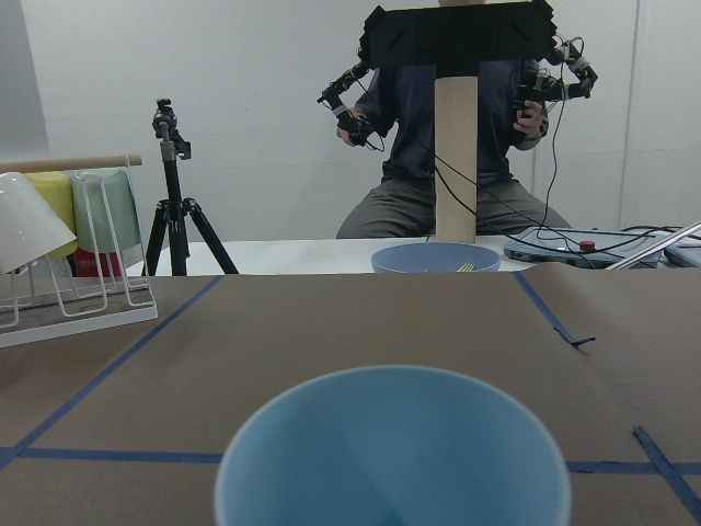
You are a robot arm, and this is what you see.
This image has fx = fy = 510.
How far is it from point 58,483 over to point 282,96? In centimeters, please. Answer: 230.7 centimeters
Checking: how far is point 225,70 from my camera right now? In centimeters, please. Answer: 238.8 centimeters
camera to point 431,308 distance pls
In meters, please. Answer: 0.554 meters
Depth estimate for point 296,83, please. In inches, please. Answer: 93.9 inches
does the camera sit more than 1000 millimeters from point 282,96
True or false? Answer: true
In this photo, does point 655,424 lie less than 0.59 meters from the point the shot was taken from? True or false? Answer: true
